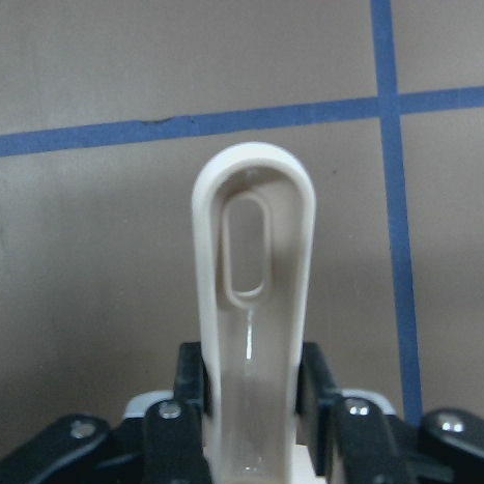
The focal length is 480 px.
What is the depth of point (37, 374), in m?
0.234
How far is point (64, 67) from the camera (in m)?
0.223
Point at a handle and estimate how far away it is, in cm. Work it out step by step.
Position in the image: (253, 196)
Opposite edges: (200, 319), (303, 319)
Size in the image = 303 - 200 = 103 px
Actual size ~ 3.1 cm
Distance = focal length * actual size / size in the image = 480 * 3.1 / 103 = 14.4 cm
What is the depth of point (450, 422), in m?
0.102
